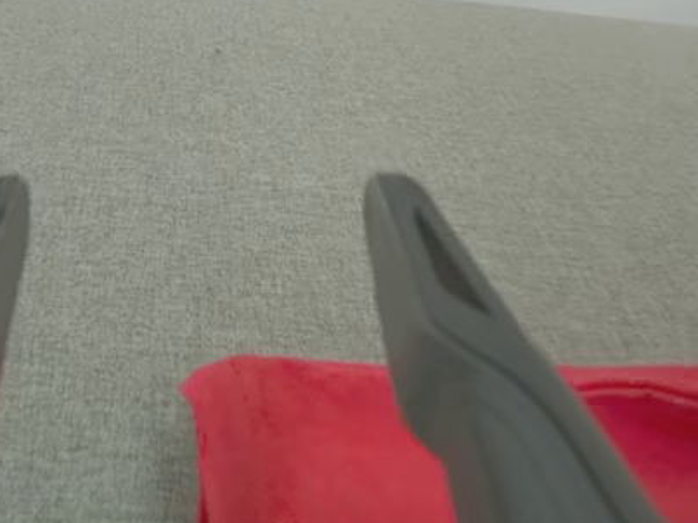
Query: What's the z-distance of pixel column 487, row 142 from the camera?
Result: 30.1cm
Query: Say how much deeper pixel column 354, row 66 sits than pixel column 271, row 279.
Result: 9.8cm
Query: what's the real distance pixel column 208, row 115 to pixel column 683, row 245
Result: 15.1cm
Query: Compute the norm of the vector from pixel column 487, row 142 to pixel column 629, row 227.
Result: 5.2cm
Query: does the camera sit more than 18cm from pixel column 683, row 245
Answer yes or no.
Result: yes
Query: How far away from the viewer does pixel column 208, row 115 sit?
Result: 27.6cm
Query: distance from camera to pixel column 466, row 355?
Result: 8.4cm
Query: Guess how far pixel column 629, row 227 is from the lens.
Result: 28.1cm
